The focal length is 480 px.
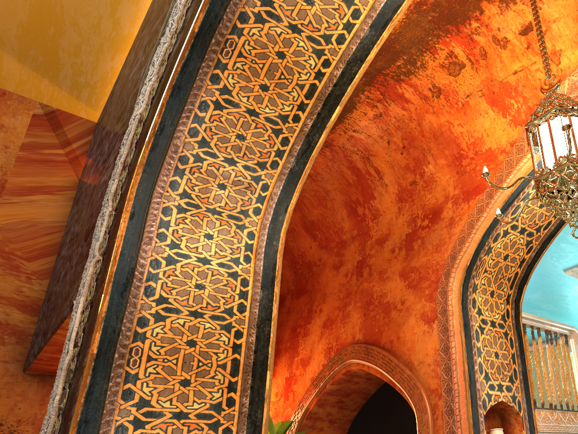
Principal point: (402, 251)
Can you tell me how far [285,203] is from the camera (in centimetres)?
385

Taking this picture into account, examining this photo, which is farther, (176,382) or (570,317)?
(570,317)

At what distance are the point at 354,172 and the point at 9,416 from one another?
505cm

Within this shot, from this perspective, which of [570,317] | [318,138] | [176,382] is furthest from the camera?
[570,317]

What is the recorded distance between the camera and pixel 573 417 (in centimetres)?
578

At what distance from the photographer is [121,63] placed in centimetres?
673

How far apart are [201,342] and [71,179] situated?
553cm

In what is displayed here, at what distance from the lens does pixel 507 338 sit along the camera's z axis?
17.9 ft

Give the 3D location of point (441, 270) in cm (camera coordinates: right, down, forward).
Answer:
(41, 22, 540)

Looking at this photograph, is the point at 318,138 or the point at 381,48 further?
the point at 381,48

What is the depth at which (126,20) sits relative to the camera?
6173mm

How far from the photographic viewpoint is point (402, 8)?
3.34 metres

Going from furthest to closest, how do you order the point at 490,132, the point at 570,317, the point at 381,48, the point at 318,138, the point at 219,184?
the point at 570,317 → the point at 490,132 → the point at 381,48 → the point at 318,138 → the point at 219,184

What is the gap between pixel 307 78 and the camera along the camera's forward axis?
346cm

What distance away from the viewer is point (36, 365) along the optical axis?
560cm

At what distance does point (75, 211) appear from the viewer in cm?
618

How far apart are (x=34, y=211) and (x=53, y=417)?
540 centimetres

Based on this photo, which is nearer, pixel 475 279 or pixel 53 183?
pixel 475 279

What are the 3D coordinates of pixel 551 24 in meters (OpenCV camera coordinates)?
(1.31, -2.09, 4.43)

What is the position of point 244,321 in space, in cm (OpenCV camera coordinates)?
(-113, 50, 343)

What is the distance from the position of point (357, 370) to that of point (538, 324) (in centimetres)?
241

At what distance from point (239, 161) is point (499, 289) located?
10.7 ft

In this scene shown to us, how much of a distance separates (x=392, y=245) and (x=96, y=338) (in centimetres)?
383
